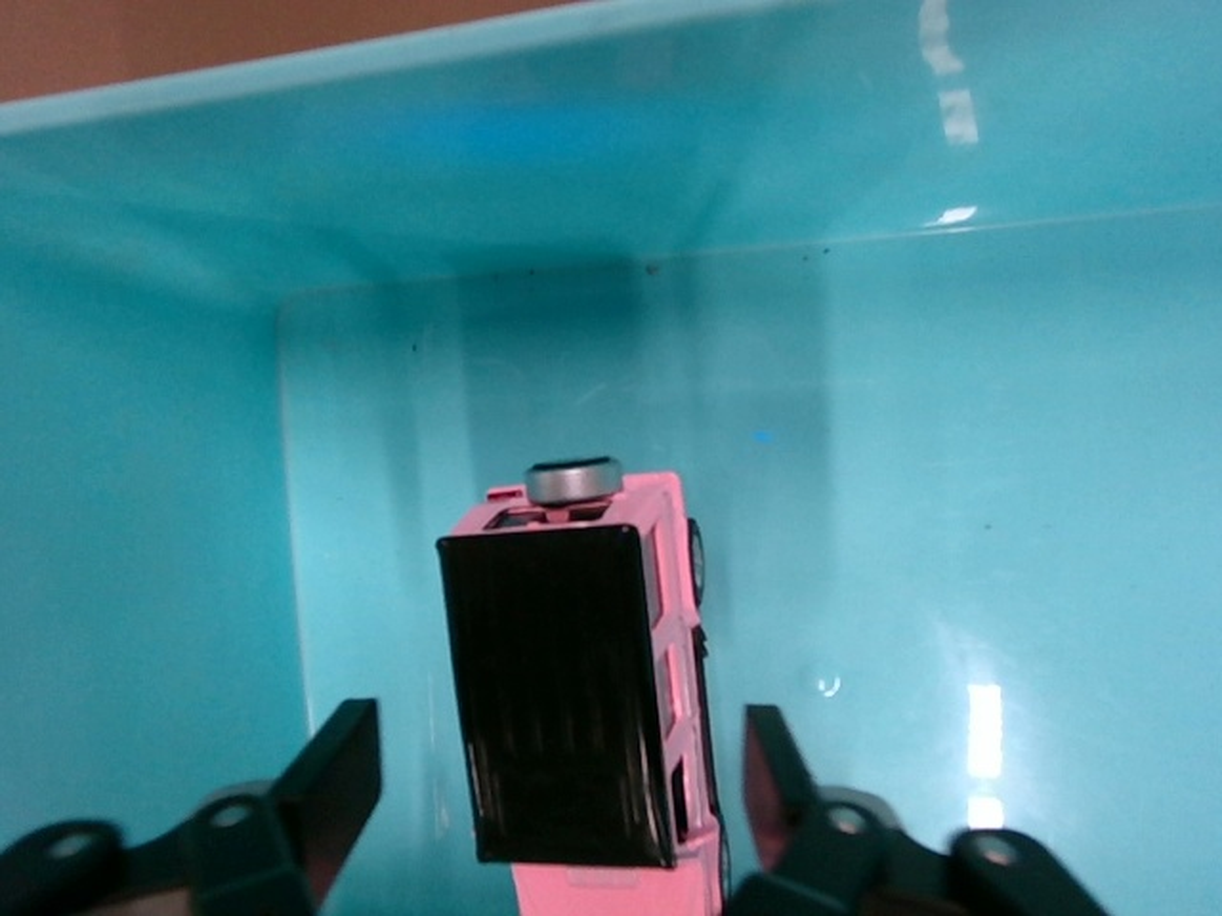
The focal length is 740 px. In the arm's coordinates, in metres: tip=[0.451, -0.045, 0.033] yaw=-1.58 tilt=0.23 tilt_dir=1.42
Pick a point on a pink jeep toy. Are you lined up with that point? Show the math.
Pink jeep toy: at (575, 567)
Where the gripper would land: (566, 729)
Gap right in the image ≈ 0.007 m
Gap up in the image ≈ 0.041 m
Image right, in the arm's axes = (cos(yaw), sin(yaw)) = (cos(-1.58), sin(-1.58)) = (-0.009, -1.000)
Image up, in the arm's axes = (-sin(yaw), cos(yaw)) = (1.000, -0.009)
Move = gap right * image right + gap up * image up = 0.007 * (-0.009, -1.000) + 0.041 * (1.000, -0.009) = (0.041, -0.007) m
New position = tip + move = (0.451, -0.045) + (0.041, -0.007) = (0.492, -0.052) m
Distance to move = sqrt(0.041^2 + (-0.007)^2) = 0.042 m
Lined up (within 0.02 m)? 0.042 >= 0.02, so no
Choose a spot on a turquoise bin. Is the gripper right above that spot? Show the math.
Turquoise bin: at (863, 266)
Where the gripper would land: (566, 729)
Gap right in the image ≈ 0.064 m
Gap up in the image ≈ 0.105 m
Image right, in the arm's axes = (cos(yaw), sin(yaw)) = (cos(-1.58), sin(-1.58)) = (-0.009, -1.000)
Image up, in the arm's axes = (-sin(yaw), cos(yaw)) = (1.000, -0.009)
Move = gap right * image right + gap up * image up = 0.064 * (-0.009, -1.000) + 0.105 * (1.000, -0.009) = (0.104, -0.065) m
New position = tip + move = (0.451, -0.045) + (0.104, -0.065) = (0.555, -0.110) m
Distance to move = sqrt(0.104^2 + (-0.065)^2) = 0.123 m
Lined up (within 0.02 m)? 0.123 >= 0.02, so no
